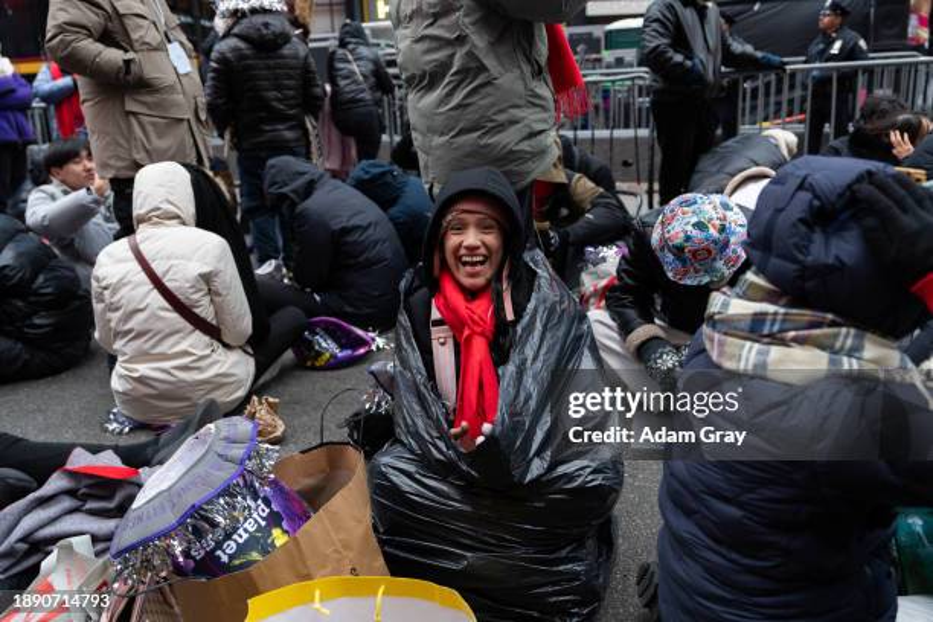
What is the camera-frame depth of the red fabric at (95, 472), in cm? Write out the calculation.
Opposite edges: (62, 468), (139, 474)
True size across the view ≈ 20.9 cm
Size in the image = √((139 - 62)² + (474 - 468)²) = 77 px
Focal length ≈ 870 px
Distance = focal length × true size / size in the image = 870 × 20.9 / 77 = 236.1 cm
